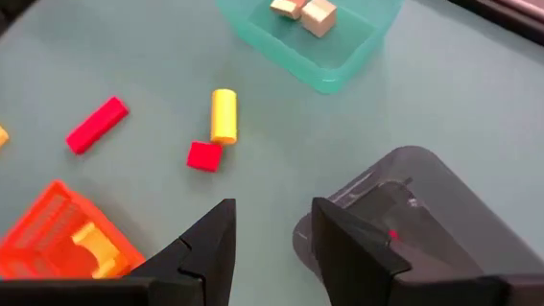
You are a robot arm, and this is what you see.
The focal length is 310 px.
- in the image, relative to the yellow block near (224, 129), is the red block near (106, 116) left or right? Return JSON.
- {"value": "left"}
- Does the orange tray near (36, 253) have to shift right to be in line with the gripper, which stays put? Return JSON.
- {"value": true}
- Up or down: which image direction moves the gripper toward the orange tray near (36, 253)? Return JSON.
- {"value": "down"}
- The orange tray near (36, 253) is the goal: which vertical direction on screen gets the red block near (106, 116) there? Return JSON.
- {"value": "down"}
